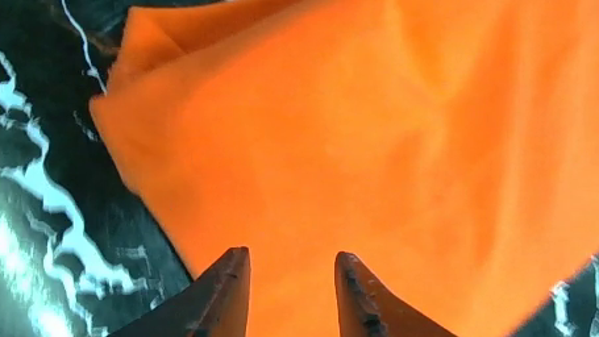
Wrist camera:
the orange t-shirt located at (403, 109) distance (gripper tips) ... 0.082 metres.
